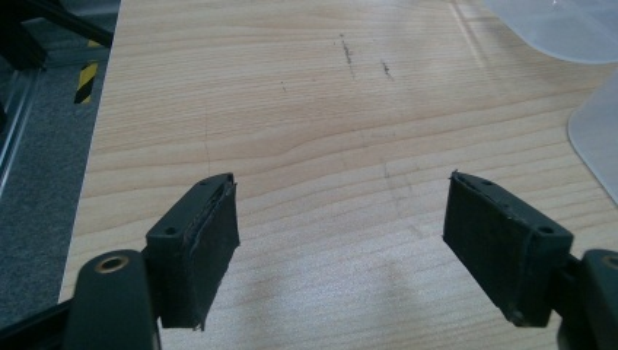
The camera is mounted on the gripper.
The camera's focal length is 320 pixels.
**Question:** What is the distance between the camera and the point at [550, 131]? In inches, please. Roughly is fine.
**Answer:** The depth is 7in.

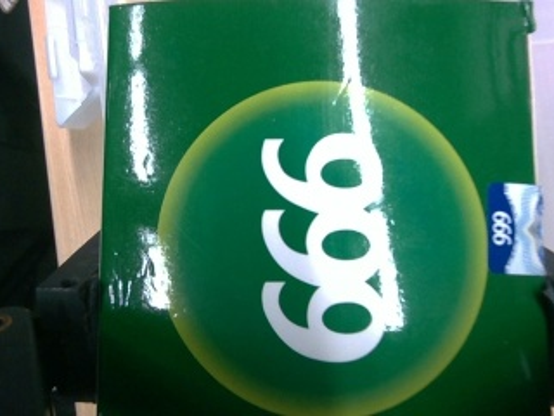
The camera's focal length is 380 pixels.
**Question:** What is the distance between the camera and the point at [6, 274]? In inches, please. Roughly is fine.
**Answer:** The depth is 10in.

